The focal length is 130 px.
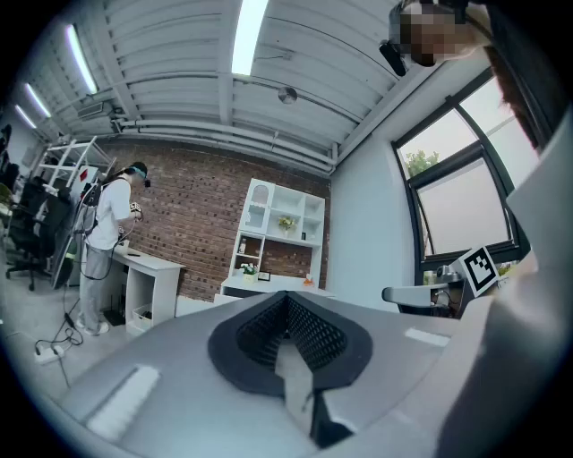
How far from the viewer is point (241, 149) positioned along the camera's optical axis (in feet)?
6.36

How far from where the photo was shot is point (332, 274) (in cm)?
182.0

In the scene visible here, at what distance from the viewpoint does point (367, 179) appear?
154.5 centimetres

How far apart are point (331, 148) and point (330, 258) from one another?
73.29 inches

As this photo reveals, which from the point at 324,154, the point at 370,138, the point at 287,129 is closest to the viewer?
the point at 370,138

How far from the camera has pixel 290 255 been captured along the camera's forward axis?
183.3cm

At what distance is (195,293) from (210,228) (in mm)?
838

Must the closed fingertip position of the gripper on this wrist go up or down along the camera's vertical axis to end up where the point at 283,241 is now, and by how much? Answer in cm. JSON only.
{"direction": "down", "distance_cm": 12.2}

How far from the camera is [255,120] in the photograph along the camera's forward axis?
5.747 feet

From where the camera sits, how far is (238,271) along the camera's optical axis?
149.0 centimetres

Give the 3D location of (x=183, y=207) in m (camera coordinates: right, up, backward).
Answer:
(-1.360, 0.251, -1.535)

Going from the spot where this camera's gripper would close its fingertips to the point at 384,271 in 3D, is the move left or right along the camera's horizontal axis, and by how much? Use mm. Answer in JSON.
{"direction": "right", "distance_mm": 919}

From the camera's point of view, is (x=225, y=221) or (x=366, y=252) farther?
(x=225, y=221)

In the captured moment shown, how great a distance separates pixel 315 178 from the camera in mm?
2321

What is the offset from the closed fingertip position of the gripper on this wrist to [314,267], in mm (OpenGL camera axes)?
(350, -473, -1558)

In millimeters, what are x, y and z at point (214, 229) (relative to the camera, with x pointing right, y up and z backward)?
(-924, -33, -1613)

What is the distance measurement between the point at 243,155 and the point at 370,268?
2.36 meters

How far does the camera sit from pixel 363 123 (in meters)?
1.49

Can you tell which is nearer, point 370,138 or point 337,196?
point 370,138

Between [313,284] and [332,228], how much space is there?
936 mm

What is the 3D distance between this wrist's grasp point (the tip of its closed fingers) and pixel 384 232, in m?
1.46

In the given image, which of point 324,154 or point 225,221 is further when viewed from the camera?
point 324,154

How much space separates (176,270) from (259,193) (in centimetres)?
128.2

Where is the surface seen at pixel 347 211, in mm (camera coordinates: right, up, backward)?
(866, 218, -1815)

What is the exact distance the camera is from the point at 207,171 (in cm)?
173.8

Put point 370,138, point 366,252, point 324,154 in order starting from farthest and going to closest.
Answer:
point 324,154 → point 370,138 → point 366,252

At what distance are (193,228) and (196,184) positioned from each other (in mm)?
632
